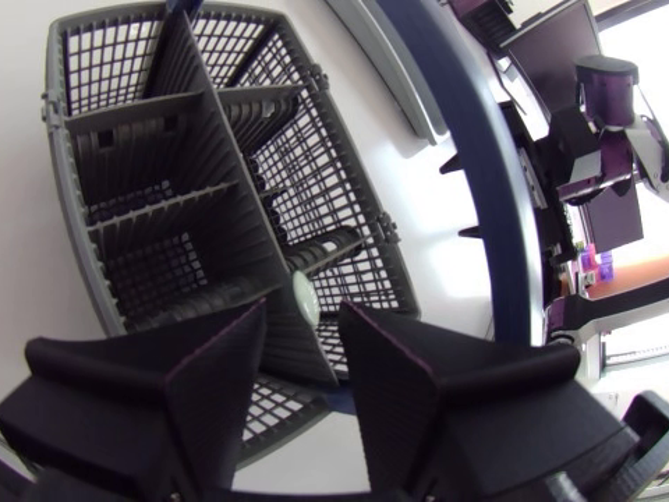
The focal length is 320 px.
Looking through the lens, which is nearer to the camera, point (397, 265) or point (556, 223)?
point (397, 265)

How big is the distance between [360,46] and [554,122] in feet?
1.13

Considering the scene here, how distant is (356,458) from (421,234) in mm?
284

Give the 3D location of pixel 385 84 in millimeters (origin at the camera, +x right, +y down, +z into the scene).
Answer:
(84, -254, 436)

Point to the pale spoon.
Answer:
[304, 287]

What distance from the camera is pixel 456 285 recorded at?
447 mm

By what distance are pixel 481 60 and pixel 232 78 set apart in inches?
45.44

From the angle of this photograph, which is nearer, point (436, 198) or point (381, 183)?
point (381, 183)

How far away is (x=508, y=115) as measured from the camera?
0.26 m

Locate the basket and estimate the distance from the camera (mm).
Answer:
(137, 127), 128 mm

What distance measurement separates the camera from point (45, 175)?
15.1 cm

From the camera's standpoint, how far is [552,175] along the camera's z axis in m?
0.22

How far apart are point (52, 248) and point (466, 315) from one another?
1.667ft

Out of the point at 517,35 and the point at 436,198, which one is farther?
the point at 517,35

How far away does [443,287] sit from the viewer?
0.42 m

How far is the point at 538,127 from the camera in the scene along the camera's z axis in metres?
1.43

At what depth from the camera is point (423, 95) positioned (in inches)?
18.40

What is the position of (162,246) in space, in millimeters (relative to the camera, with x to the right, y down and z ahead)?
(-119, -2, 196)

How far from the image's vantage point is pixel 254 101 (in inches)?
6.55
